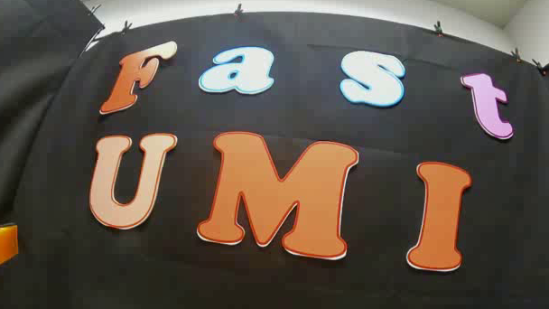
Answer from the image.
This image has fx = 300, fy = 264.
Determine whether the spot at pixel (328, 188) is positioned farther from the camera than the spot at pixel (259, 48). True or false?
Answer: false
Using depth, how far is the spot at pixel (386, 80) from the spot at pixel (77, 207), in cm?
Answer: 106.5 centimetres
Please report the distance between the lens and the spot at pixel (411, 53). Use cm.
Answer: 84.2 centimetres
